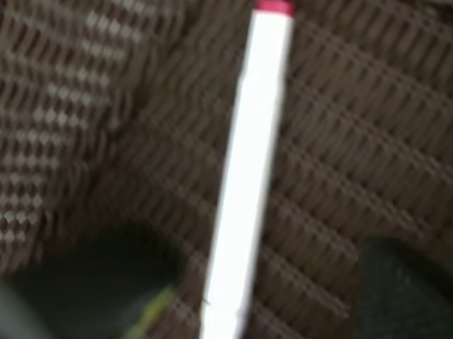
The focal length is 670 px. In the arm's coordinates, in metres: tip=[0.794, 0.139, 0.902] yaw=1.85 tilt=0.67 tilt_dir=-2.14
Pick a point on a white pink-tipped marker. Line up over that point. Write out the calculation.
White pink-tipped marker: pixel (247, 174)
Going straight down, the gripper lands at: (322, 205)
Error right in the picture ≈ -0.024 m
Error up in the picture ≈ 0.012 m
Picture right, in the arm's axes = (cos(yaw), sin(yaw)) = (cos(1.85), sin(1.85)) = (-0.276, 0.961)
Picture up, in the arm's axes = (-sin(yaw), cos(yaw)) = (-0.961, -0.276)
Move = error right × picture right + error up × picture up = -0.024 × (-0.276, 0.961) + 0.012 × (-0.961, -0.276) = (-0.005, -0.026) m
Goal = tip + move = (0.794, 0.139) + (-0.005, -0.026) = (0.789, 0.113) m
Length of the move = √((-0.005)² + (-0.026)²) = 0.026 m
Lined up to begin with (within 0.02 m)? 0.026 ≥ 0.02, so no
